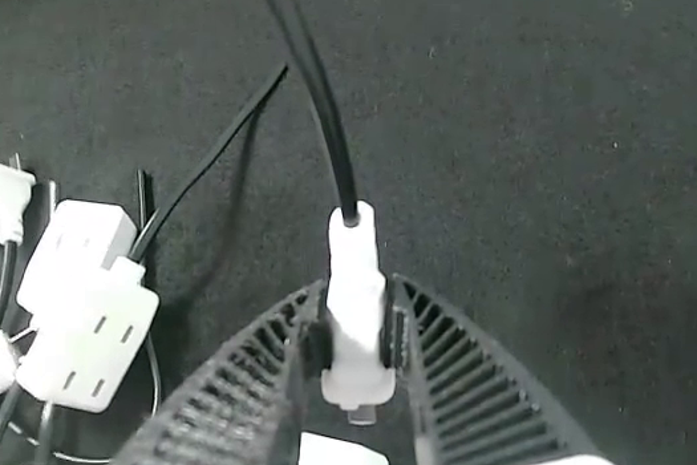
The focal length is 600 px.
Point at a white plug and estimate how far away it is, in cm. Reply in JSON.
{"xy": [92, 327], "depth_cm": 21.8}
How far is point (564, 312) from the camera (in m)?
0.22
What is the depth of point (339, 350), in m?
0.13
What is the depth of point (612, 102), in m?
0.27
